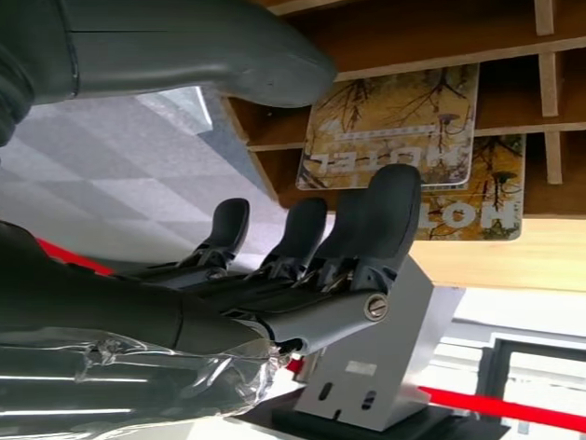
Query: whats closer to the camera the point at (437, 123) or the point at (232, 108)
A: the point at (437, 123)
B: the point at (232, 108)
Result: A
